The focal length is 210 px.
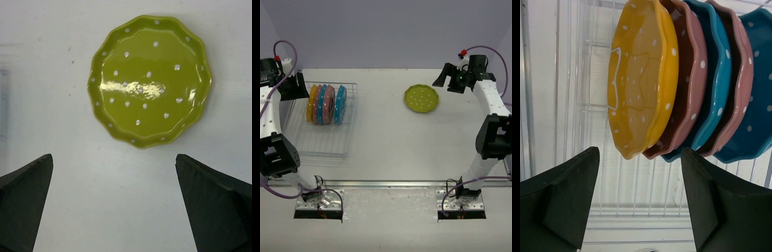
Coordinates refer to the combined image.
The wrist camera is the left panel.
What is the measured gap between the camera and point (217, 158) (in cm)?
29.0

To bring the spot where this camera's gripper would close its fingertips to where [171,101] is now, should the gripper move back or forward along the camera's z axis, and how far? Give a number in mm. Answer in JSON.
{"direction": "forward", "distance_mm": 157}

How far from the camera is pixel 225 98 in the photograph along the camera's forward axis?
28.0cm

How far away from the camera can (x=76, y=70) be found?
39.2 centimetres

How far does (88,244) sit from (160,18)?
1.414 ft

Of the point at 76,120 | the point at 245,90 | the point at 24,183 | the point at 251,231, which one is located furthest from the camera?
the point at 76,120

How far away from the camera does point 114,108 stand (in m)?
0.349

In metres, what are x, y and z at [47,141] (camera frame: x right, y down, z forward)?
(-0.175, 0.035, 0.448)

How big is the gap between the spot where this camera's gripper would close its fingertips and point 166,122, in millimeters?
179

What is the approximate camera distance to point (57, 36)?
407 millimetres

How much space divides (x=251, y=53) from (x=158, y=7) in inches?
5.70

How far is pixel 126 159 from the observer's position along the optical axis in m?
0.357

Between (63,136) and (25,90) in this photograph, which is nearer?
(63,136)

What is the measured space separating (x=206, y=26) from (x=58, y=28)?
280 millimetres

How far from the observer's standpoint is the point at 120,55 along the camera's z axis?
0.334 meters

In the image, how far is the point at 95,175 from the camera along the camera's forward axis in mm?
391

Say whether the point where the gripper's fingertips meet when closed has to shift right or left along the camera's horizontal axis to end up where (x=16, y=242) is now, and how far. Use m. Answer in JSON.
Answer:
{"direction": "left", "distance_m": 0.042}

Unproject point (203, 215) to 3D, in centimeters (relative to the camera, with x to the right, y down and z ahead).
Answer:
(3.9, 4.5, 10.4)

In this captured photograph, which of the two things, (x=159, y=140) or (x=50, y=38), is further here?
(x=50, y=38)

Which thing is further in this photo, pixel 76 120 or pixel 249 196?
pixel 76 120

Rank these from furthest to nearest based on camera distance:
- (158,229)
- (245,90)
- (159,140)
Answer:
(158,229) → (159,140) → (245,90)

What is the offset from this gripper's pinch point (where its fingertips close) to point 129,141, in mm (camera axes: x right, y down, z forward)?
(14, 1, 180)

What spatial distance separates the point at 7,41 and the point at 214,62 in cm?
46.8

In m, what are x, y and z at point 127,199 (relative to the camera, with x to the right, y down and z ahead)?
(0.003, 0.129, 0.363)

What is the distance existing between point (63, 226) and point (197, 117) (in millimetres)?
368

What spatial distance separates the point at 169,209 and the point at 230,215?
0.268 m

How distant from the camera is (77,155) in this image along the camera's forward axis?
0.409m
